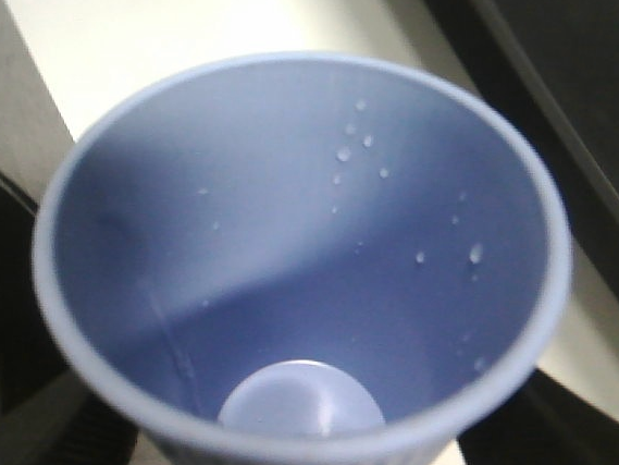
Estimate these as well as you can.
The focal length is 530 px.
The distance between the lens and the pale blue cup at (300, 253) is 15.8 centimeters.
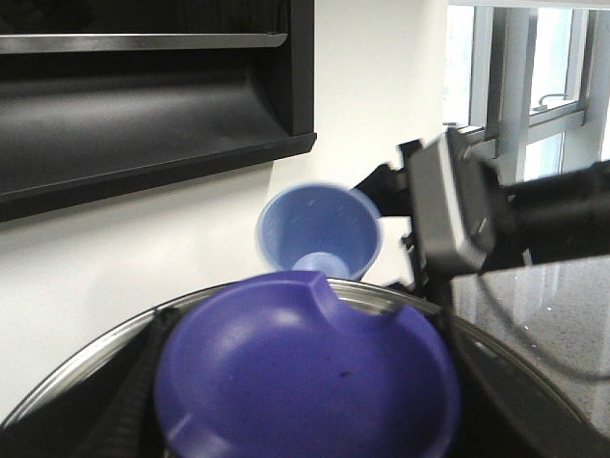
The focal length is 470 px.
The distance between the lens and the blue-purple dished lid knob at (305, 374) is 8.8 centimeters.
